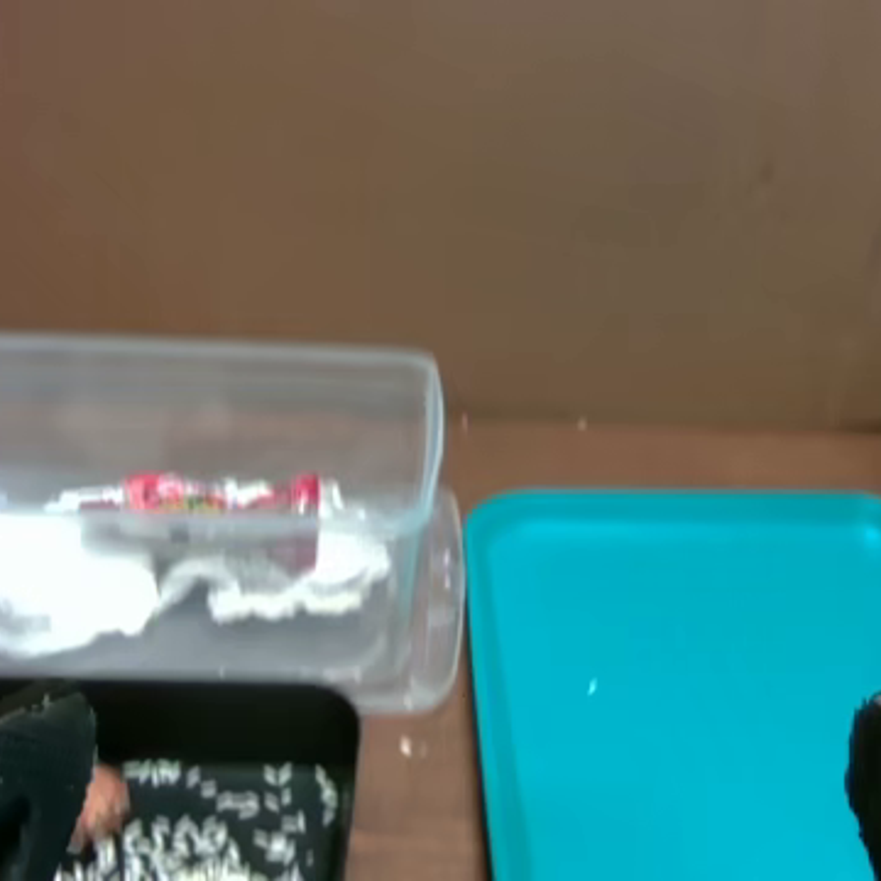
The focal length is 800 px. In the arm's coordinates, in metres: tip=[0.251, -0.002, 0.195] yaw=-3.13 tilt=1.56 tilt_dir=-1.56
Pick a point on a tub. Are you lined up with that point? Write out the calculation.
Tub: at (400, 390)
Spot straight below the gripper: below the image
Error right in the image ≈ -0.036 m
Error up in the image ≈ 0.357 m
Image right, in the arm's axes = (cos(yaw), sin(yaw)) = (cos(-3.13), sin(-3.13)) = (-1.000, -0.012)
Image up, in the arm's axes = (-sin(yaw), cos(yaw)) = (0.012, -1.000)
Move = error right × image right + error up × image up = -0.036 × (-1.000, -0.012) + 0.357 × (0.012, -1.000) = (0.040, -0.357) m
Goal = tip + move = (0.251, -0.002) + (0.040, -0.357) = (0.291, -0.359) m
Length of the move = √(0.040² + (-0.357)²) = 0.359 m
Lined up (within 0.02 m)? 0.359 ≥ 0.02, so no
